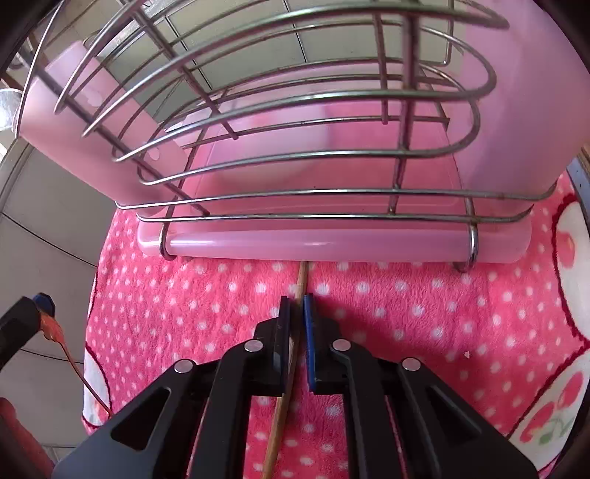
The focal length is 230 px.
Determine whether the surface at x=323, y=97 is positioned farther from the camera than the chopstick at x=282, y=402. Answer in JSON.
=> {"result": false}
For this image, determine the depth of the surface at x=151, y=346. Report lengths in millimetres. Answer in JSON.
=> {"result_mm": 142}
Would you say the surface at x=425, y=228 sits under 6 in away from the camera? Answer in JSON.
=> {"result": true}
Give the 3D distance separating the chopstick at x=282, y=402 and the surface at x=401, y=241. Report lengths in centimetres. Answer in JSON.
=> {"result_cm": 10}
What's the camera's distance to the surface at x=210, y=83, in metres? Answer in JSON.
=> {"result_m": 0.70}
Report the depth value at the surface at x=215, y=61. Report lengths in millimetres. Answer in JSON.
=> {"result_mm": 610}
